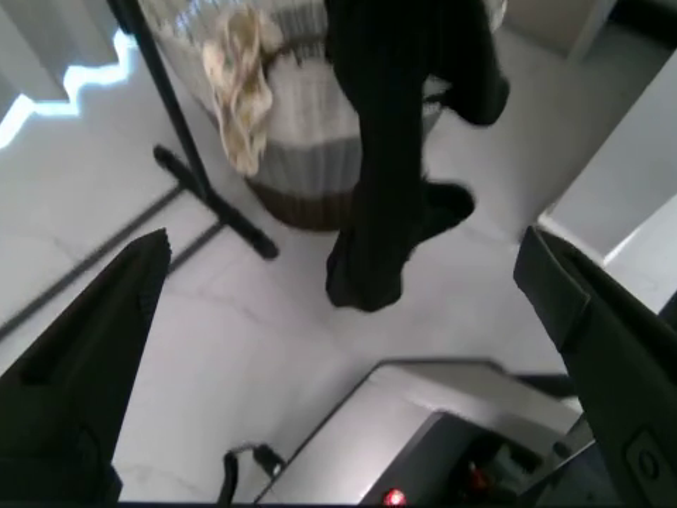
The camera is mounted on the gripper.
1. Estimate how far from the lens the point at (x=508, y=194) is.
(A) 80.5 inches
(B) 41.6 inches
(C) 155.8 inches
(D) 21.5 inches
(B) 41.6 inches
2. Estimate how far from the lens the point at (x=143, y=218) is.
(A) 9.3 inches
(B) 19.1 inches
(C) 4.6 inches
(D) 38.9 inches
(D) 38.9 inches
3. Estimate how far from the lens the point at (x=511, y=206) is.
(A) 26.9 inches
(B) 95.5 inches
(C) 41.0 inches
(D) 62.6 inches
(C) 41.0 inches
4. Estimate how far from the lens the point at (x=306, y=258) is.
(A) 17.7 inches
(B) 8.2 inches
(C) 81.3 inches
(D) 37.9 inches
(D) 37.9 inches
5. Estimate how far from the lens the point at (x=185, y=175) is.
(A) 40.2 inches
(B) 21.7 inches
(A) 40.2 inches
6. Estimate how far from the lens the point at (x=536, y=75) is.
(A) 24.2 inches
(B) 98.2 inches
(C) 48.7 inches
(C) 48.7 inches
